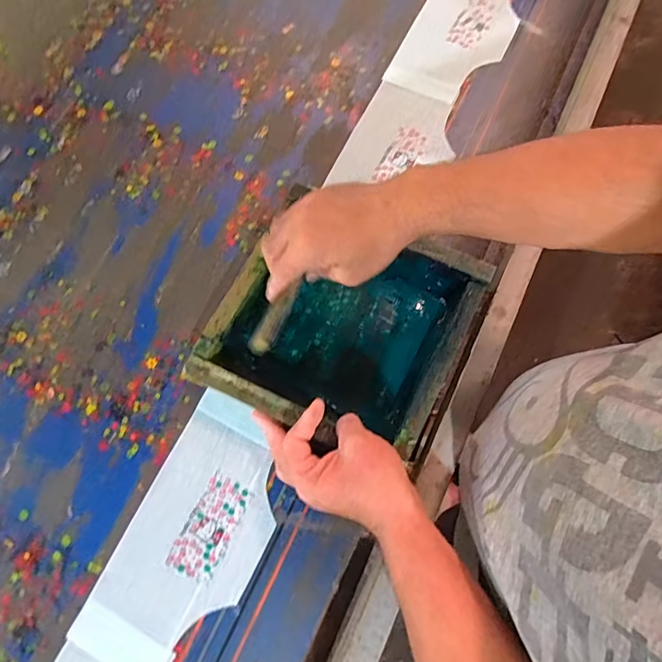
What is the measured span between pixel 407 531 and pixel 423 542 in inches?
0.61

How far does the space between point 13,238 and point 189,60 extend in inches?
13.61

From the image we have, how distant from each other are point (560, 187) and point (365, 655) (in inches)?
18.07

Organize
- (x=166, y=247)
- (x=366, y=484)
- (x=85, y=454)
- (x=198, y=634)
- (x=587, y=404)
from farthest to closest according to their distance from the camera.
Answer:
(x=166, y=247)
(x=85, y=454)
(x=198, y=634)
(x=366, y=484)
(x=587, y=404)

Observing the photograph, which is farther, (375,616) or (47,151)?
(47,151)

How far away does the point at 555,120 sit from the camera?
2.351 ft

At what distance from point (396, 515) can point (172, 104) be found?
1.981ft

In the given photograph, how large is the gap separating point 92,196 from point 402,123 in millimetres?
420

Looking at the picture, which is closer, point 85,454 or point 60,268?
point 85,454

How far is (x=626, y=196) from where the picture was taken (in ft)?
1.13

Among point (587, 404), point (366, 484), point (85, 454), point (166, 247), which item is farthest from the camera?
point (166, 247)

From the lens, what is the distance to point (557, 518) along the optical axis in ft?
1.02

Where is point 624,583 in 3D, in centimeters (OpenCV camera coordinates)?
(15.9, 13.7, 25.1)

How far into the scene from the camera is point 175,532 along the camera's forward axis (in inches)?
18.79

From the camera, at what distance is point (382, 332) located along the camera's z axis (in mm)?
532

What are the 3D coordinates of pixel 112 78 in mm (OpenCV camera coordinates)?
(-313, -361, 661)

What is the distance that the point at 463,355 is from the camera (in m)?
0.48

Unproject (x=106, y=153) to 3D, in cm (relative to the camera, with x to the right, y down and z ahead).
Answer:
(-30.5, -24.1, 62.6)

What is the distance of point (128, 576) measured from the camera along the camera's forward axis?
46.5 cm

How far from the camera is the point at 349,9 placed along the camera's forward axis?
66.3 cm

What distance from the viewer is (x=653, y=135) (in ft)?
1.12

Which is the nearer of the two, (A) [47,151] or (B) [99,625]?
(B) [99,625]

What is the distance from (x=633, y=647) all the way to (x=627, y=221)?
28.3 centimetres
